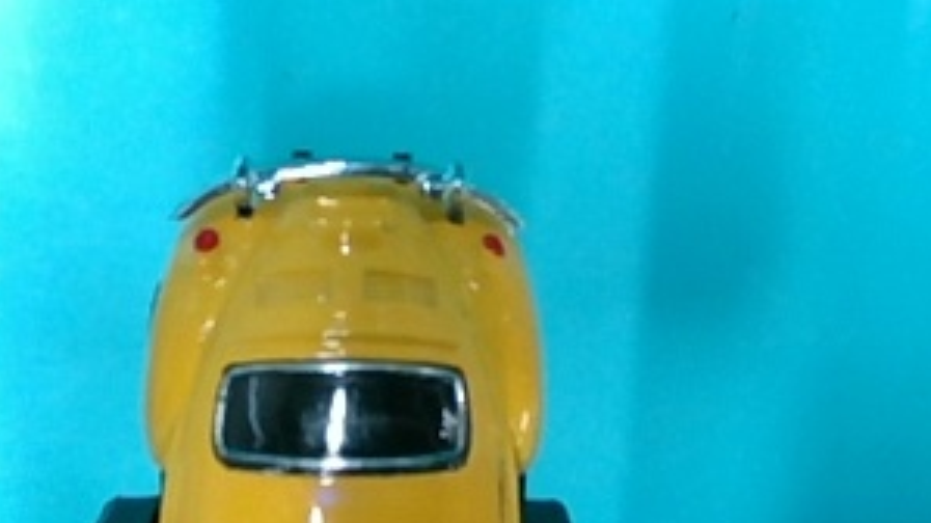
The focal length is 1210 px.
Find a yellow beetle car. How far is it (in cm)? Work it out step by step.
Position in the image: (344, 378)
Endpoints: (163, 501), (518, 501)
Apparent size = 518 - 163 = 355 px
Real size ≈ 3.7 cm
Depth = focal length * real size / apparent size = 1210 * 3.7 / 355 = 12.6 cm
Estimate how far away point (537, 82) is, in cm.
21.8
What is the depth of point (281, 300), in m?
0.128
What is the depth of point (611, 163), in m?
0.224
